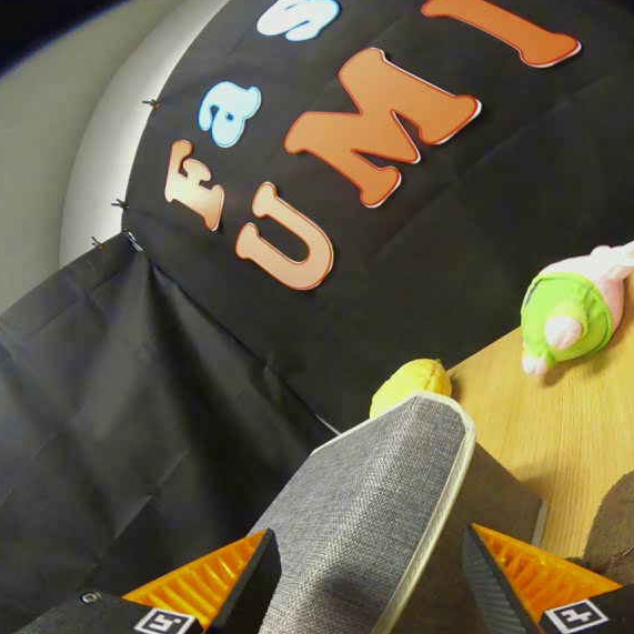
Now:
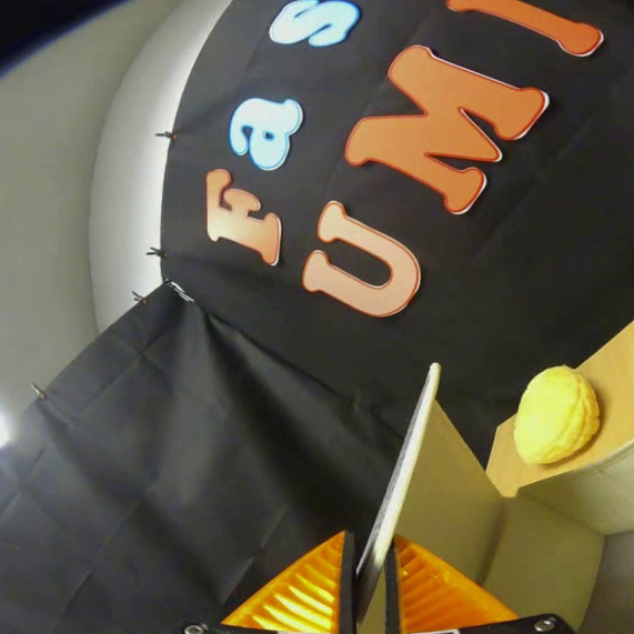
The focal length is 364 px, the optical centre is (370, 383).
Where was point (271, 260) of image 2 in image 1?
[212, 226]
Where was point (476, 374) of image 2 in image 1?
[379, 355]
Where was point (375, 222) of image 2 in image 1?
[301, 205]
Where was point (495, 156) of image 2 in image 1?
[414, 157]
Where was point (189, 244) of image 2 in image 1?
[148, 201]
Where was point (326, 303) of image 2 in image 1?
[254, 270]
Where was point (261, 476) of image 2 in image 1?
[168, 421]
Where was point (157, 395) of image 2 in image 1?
[93, 337]
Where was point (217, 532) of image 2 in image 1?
[122, 467]
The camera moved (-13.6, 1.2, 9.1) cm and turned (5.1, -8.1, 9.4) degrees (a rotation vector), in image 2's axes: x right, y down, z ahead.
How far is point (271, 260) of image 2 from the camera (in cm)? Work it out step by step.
Match in image 1: (212, 226)
Lens distortion: too large to triangulate
Estimated depth ~ 96.0 cm
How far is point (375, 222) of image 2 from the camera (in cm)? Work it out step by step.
Match in image 1: (301, 205)
Lens distortion: too large to triangulate
Estimated depth ~ 73.5 cm
